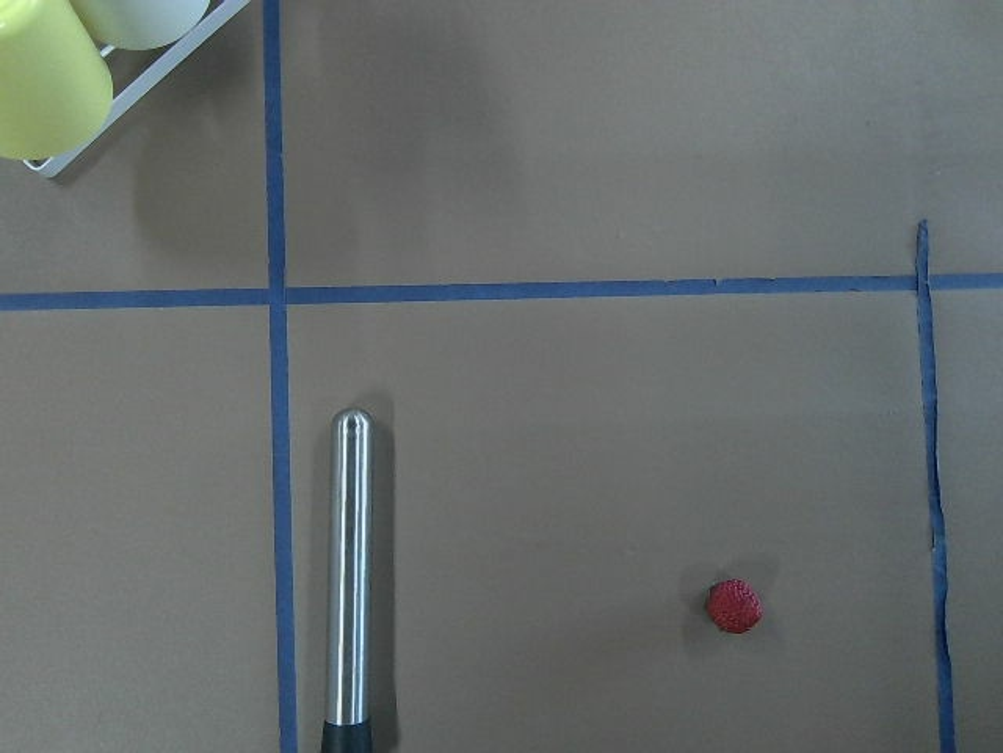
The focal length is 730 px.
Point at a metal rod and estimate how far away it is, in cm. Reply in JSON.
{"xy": [353, 427], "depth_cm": 41.2}
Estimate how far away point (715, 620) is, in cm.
42.3
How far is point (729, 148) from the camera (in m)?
0.454
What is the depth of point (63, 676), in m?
0.409
